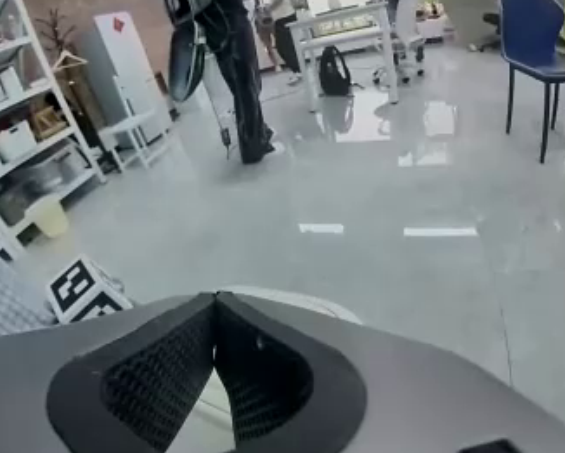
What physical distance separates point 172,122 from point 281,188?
263.0 centimetres

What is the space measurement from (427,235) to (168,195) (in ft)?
4.851

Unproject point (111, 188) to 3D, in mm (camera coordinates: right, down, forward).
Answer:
(-1448, -283, 1919)

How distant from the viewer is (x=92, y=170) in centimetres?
190.5

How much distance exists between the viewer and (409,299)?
0.838 m

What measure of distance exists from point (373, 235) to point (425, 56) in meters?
3.430

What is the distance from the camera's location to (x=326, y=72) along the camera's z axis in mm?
2361

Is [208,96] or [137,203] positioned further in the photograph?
[208,96]

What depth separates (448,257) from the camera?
35.96 inches

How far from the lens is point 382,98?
85.42 inches

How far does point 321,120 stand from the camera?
2.074m

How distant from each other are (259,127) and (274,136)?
47.4cm

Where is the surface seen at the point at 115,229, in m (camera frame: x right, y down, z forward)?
(-1.024, 0.059, 1.429)

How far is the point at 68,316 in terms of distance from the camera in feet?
0.703

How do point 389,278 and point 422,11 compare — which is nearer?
point 389,278

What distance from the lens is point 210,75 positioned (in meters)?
3.591

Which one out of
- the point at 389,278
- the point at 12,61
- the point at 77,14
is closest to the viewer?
the point at 389,278

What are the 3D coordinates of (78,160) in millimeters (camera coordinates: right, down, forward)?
(-1749, -516, 1778)

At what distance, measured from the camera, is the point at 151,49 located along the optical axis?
2.969 metres

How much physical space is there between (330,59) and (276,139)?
111.1 centimetres

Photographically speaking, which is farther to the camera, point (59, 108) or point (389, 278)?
point (59, 108)

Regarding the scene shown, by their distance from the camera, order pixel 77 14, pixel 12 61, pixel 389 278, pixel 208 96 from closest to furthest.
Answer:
pixel 389 278 → pixel 12 61 → pixel 77 14 → pixel 208 96

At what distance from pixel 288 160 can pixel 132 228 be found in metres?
1.069
